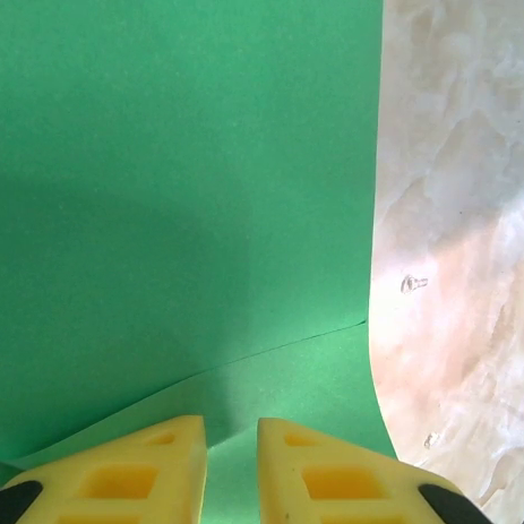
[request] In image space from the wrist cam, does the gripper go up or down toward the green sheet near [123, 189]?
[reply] Judging by the wrist camera, the tool tip reaches alignment with the green sheet by moving up.
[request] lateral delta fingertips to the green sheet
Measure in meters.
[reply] The lateral shift required before the jaws line up with the green sheet is 0.018 m to the left.
